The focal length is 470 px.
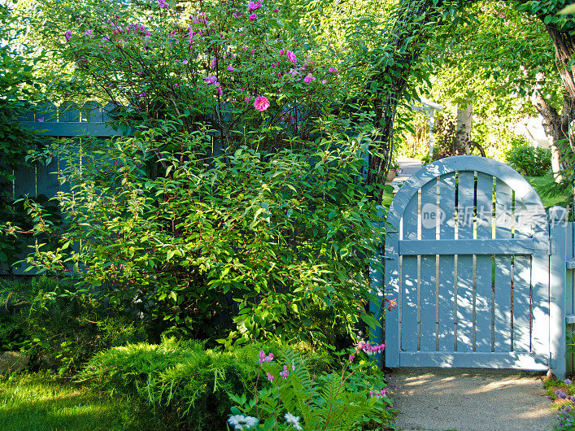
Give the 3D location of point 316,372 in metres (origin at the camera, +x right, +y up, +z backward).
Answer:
(0.17, -0.91, -2.73)

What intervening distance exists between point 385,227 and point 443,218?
0.45 m

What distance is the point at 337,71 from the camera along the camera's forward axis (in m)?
3.24

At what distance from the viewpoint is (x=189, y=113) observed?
3285 millimetres

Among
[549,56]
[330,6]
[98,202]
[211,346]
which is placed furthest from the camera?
[330,6]

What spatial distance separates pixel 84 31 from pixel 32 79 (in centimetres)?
84

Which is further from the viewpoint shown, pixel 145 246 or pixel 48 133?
pixel 48 133

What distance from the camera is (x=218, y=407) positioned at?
7.48 ft

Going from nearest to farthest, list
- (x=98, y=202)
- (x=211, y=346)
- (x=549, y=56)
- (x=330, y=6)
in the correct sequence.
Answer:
(x=98, y=202)
(x=211, y=346)
(x=549, y=56)
(x=330, y=6)

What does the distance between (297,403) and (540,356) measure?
240 centimetres

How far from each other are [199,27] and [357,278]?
1.91 metres

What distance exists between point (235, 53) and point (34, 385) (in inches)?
103

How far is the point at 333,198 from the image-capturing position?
3006 millimetres

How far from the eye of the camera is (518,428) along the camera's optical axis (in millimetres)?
2767

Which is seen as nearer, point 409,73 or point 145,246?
point 145,246

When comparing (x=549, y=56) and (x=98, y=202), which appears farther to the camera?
(x=549, y=56)

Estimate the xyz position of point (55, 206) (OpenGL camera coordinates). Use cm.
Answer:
(-191, 8, -381)

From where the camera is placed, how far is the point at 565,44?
3705mm

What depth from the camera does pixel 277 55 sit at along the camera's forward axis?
3.01m

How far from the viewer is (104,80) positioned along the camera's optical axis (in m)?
3.20

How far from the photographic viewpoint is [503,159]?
15460 mm

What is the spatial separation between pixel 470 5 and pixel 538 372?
294 centimetres

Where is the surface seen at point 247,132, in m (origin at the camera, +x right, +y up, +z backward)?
(-0.29, 0.61, -3.43)
